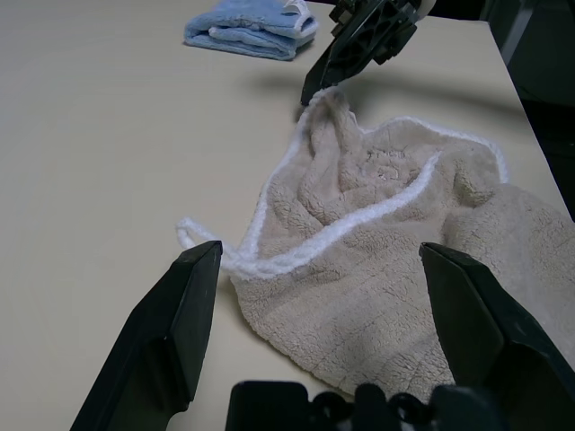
The spot at (539, 196) lies at roughly 27.8 cm from the camera.
The distance from the camera to the spot at (73, 80) is 41.4 cm.
The vector from the spot at (521, 224) to the spot at (28, 81) has a length of 52.4 cm.
The spot at (416, 64) appears at a camera distance of 47.3 cm.
Depth comparison of the spot at (68, 99) and the spot at (521, 224): the farther is the spot at (68, 99).
In camera coordinates, the spot at (163, 57) has a depth of 47.0 cm.
